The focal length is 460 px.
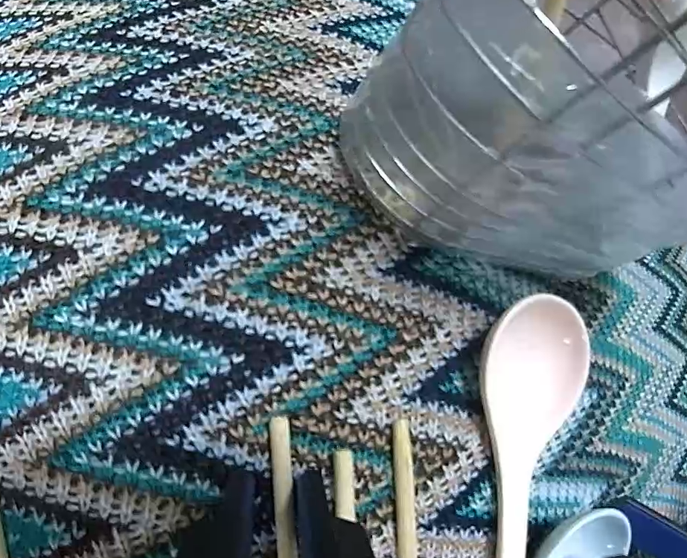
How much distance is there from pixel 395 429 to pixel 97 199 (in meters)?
0.116

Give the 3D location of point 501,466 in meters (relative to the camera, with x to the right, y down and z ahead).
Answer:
(0.055, 0.061, 0.139)

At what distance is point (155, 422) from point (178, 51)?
0.139 meters

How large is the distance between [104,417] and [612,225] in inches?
6.74

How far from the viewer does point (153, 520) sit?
100 mm

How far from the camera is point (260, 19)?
0.178 meters

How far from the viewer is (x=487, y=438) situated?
0.485ft

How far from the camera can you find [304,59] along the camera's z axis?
17.7 centimetres

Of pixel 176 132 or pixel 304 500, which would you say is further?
pixel 176 132

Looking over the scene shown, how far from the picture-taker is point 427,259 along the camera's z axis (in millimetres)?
164

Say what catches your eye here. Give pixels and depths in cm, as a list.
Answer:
- pink spoon [529, 384]: 14.4 cm
- zigzag cloth [1, 280]: 10.6 cm

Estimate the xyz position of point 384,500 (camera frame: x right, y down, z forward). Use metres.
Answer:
(0.014, 0.066, 0.126)

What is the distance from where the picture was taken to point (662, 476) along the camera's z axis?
0.185 meters

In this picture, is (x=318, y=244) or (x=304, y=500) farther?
(x=318, y=244)

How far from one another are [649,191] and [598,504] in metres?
0.131

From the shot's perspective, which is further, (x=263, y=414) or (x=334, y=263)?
(x=334, y=263)

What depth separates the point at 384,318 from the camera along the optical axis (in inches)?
5.78

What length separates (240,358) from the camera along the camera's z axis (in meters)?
0.124
